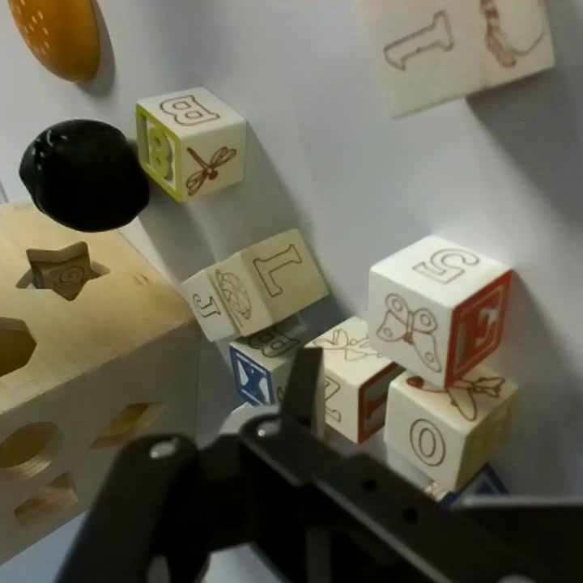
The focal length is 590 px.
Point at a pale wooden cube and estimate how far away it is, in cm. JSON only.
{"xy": [191, 130], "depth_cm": 22.1}
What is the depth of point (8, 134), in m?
0.45
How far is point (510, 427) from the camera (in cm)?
20.5
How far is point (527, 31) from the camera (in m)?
0.13
